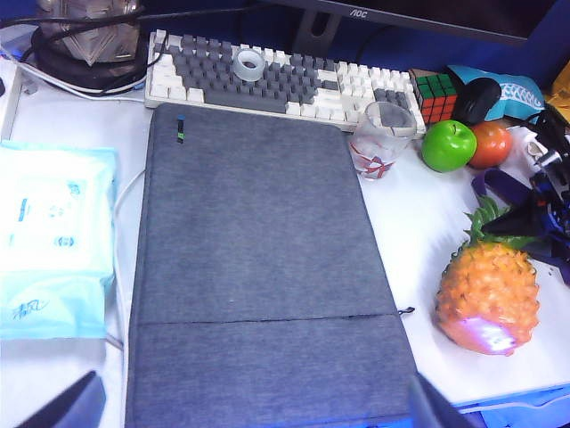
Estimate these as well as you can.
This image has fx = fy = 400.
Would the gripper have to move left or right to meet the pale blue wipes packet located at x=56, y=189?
left
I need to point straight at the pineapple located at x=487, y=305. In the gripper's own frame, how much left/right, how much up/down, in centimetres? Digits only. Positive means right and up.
[21, -22]
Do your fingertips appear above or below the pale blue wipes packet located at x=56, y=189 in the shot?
below
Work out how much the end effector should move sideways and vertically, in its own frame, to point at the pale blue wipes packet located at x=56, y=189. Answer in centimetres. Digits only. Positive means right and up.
[-22, -9]
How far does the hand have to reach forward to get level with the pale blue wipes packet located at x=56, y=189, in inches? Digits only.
11
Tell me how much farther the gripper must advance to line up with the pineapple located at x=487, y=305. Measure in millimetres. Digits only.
271
